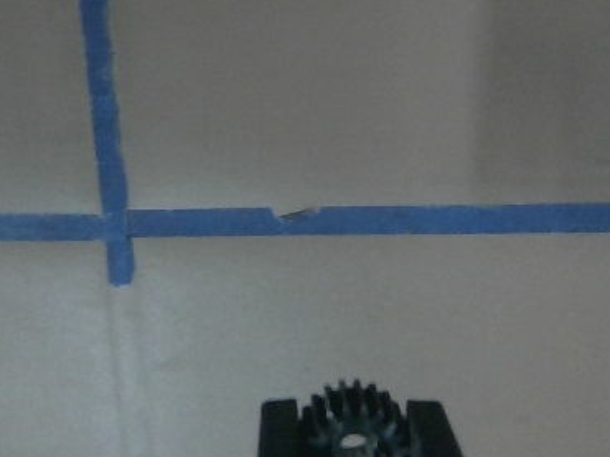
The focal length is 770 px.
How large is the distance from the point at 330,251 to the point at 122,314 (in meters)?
0.079

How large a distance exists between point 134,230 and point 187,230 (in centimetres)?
1.9

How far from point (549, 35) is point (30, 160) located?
0.176 metres

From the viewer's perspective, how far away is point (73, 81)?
0.253 m

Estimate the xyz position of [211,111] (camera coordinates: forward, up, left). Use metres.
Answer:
(0.251, 0.039, 0.031)

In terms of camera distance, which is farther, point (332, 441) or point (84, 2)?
point (84, 2)

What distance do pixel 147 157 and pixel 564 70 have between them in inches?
5.42

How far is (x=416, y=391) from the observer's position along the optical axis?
0.893 ft

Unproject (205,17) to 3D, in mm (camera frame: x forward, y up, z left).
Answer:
(242, 68, 32)

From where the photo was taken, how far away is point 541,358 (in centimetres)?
26.4

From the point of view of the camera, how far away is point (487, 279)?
10.14 inches

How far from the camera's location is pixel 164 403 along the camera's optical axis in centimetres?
28.4

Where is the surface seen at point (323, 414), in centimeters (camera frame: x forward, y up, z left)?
(15.2, -3.6, -0.4)

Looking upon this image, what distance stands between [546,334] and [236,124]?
4.92 inches

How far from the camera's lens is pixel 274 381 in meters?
0.277

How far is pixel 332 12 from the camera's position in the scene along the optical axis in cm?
23.8

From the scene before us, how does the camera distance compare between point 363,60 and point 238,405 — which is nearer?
point 363,60

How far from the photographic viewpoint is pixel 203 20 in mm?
243

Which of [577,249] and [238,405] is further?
[238,405]

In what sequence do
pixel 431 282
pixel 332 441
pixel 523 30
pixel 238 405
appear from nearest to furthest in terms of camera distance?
pixel 332 441 < pixel 523 30 < pixel 431 282 < pixel 238 405

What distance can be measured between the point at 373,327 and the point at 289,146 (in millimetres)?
69

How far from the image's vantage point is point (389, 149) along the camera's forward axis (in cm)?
24.8

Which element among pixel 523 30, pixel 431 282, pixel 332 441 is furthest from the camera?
pixel 431 282
